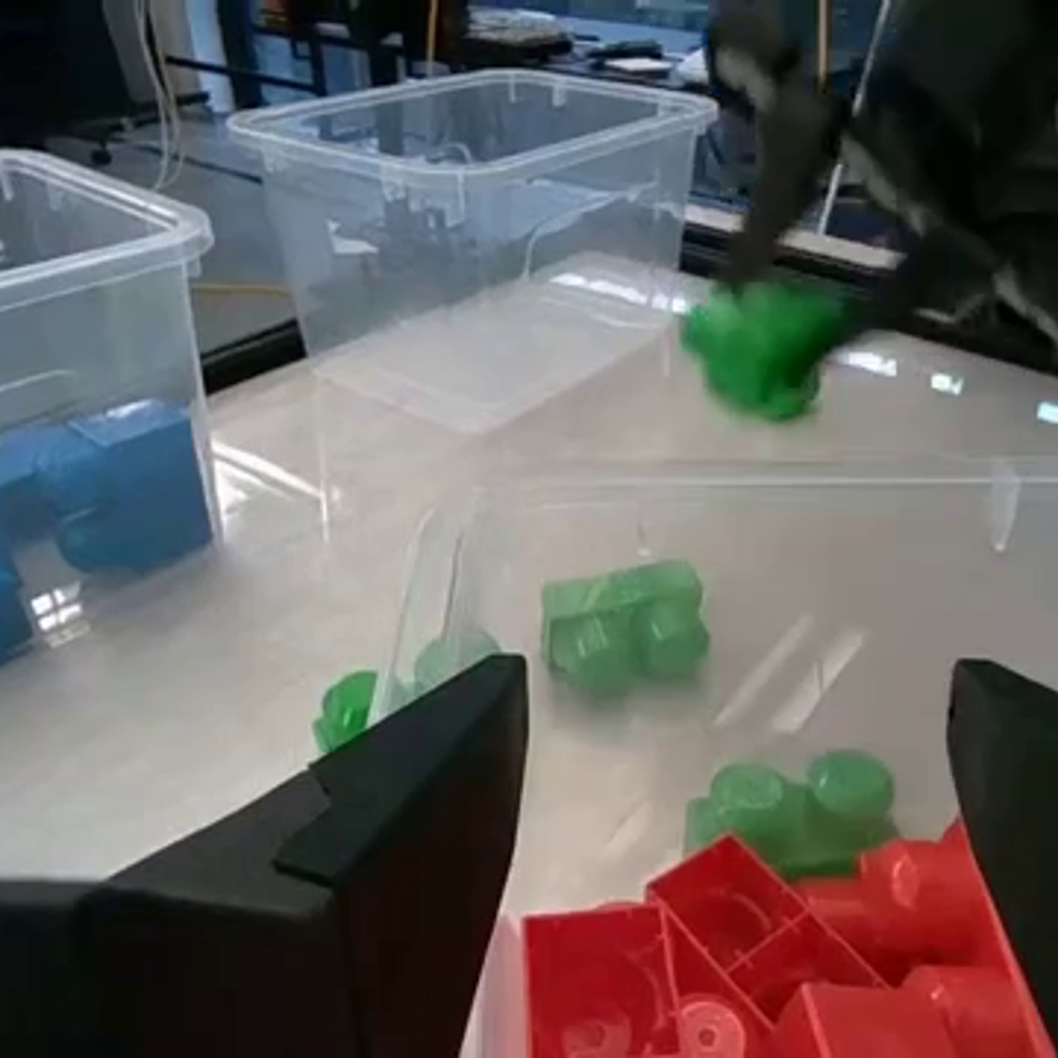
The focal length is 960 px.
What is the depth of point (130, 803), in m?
0.32
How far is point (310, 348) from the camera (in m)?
0.58
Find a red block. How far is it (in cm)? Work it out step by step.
Position in the image: (598, 968)
Opposite edges: (526, 987), (670, 980)
Size in the image = sqrt((670 - 526)**2 + (987 - 980)**2) = 144 px
Actual size ~ 3.4 cm
Distance from the camera = focal length * actual size / size in the image = 960 * 3.4 / 144 = 22.7 cm
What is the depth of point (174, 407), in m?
0.40
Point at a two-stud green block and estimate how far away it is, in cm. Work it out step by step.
Position in the image: (812, 821)
Opposite edges: (687, 822), (892, 809)
Size in the image = sqrt((892 - 687)**2 + (822 - 809)**2) = 205 px
Actual size ~ 6.3 cm
Distance from the camera = focal length * actual size / size in the image = 960 * 6.3 / 205 = 29.5 cm
